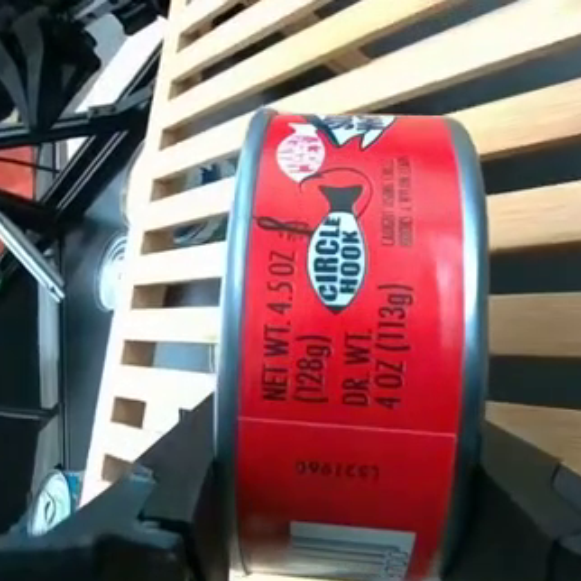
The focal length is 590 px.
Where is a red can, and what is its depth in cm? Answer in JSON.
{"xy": [345, 343], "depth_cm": 7.8}
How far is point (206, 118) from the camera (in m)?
0.29
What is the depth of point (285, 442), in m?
0.08
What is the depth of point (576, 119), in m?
0.15
